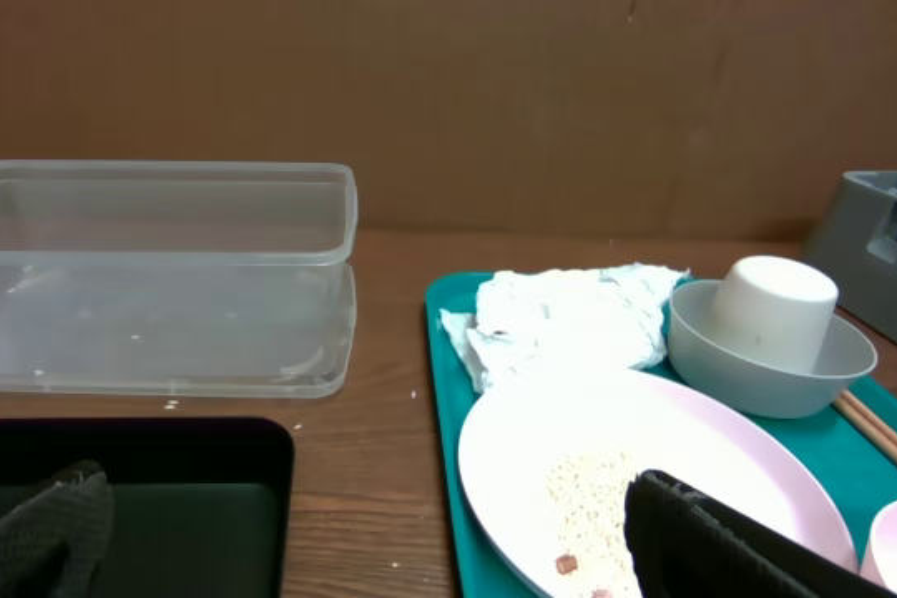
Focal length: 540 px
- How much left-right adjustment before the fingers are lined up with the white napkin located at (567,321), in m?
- Should be 0.140 m right.
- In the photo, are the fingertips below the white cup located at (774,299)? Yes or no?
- Yes.
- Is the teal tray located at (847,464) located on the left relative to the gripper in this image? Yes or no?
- No.
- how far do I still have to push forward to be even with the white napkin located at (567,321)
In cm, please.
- That'd be 27.0 cm.
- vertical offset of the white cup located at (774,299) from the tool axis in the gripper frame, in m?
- Move 0.071 m down.
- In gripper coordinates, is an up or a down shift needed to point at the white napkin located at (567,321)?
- You'd move down.
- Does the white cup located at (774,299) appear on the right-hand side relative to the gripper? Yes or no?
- Yes.
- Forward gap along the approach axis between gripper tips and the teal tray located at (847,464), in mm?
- Around 174 mm to go.
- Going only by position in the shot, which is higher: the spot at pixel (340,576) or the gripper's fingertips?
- The gripper's fingertips are higher in the shot.
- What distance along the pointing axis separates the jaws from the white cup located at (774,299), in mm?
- Estimated 224 mm.
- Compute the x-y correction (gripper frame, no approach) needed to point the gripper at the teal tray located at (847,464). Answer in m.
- Go 0.285 m right and 0.156 m down.
